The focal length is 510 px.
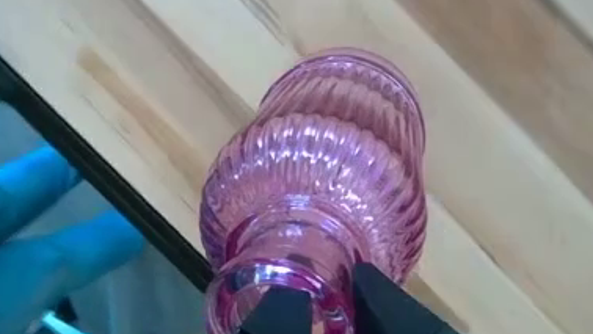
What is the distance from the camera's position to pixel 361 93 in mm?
144

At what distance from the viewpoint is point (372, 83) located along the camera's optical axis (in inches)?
5.95

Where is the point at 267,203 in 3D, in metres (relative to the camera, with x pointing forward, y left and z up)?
(0.115, 0.007, -0.008)

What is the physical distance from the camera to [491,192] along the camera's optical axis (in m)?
0.251

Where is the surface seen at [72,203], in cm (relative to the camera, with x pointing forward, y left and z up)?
(133.3, 59.7, -9.7)

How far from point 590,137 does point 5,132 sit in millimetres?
1556

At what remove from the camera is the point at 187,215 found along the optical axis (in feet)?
1.013

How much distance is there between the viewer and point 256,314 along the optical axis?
0.258 feet

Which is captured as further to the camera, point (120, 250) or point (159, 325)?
point (159, 325)

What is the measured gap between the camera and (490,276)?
0.870ft

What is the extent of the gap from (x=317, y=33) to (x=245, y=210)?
15.6 centimetres

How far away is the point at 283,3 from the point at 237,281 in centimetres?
18.6

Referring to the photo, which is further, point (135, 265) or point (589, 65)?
point (135, 265)

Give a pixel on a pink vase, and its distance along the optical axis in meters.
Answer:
(319, 209), 0.111 meters

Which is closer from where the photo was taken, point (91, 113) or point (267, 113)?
point (267, 113)

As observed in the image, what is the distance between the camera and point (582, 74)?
0.225m

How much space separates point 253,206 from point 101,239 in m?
1.209

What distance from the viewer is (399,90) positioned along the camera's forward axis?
0.159m
